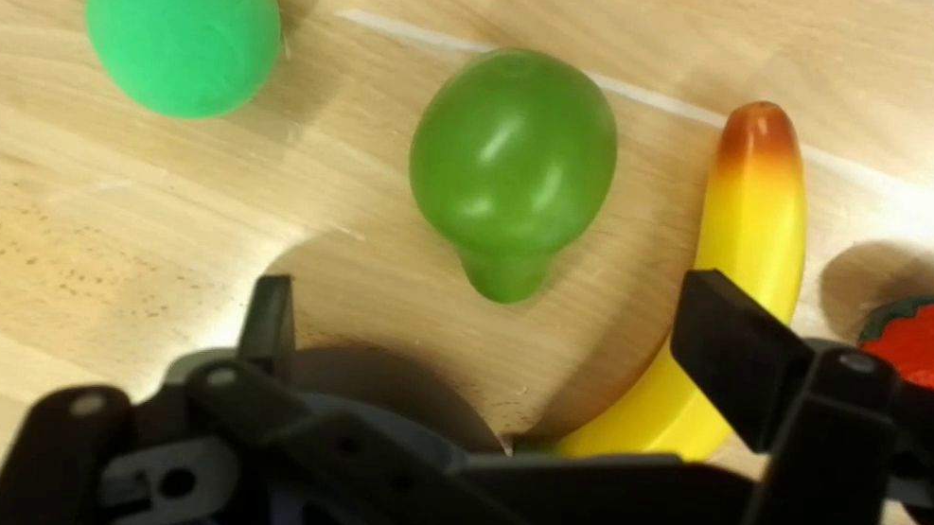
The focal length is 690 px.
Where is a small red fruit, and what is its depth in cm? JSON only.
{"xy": [928, 344], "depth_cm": 22.9}
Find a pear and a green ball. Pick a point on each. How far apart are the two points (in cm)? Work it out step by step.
Pear: at (517, 159), depth ≈ 19.6 cm
Green ball: at (186, 27), depth ≈ 20.1 cm
Difference in the image plane ≈ 10.2 cm
Depth difference = 20.1 − 19.6 = 0.5 cm
Straight-line distance = √(difference in the image plane² + depth difference²) = √(10.2² + 0.5²) = 10.2 cm
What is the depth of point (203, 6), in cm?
20.1
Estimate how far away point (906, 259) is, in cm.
25.0
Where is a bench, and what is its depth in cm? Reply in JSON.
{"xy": [58, 193], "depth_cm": 30.6}
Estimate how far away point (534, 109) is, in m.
0.194
